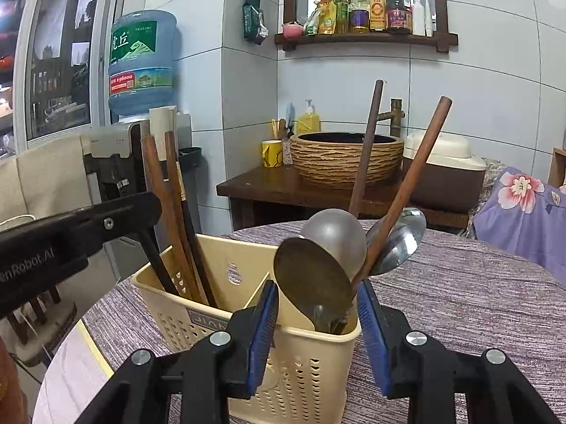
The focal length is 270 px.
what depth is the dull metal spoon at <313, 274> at 13.0 cm
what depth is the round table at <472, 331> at 28.0 cm
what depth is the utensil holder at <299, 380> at 13.5 cm
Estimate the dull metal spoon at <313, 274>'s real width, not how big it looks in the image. 4.8 cm
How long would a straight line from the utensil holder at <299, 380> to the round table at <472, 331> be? 25.5 cm
